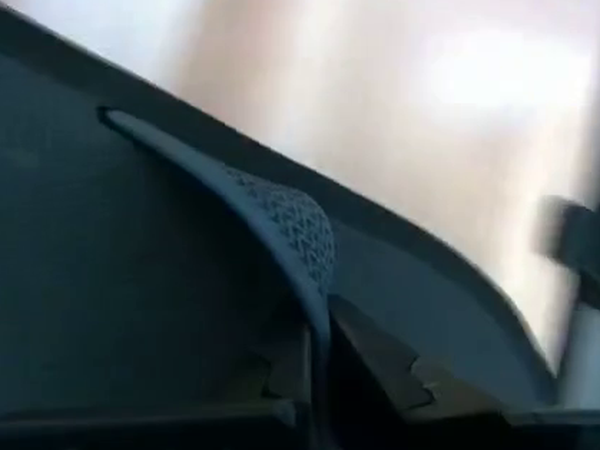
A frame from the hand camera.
dark sole in view: true
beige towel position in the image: not in this picture
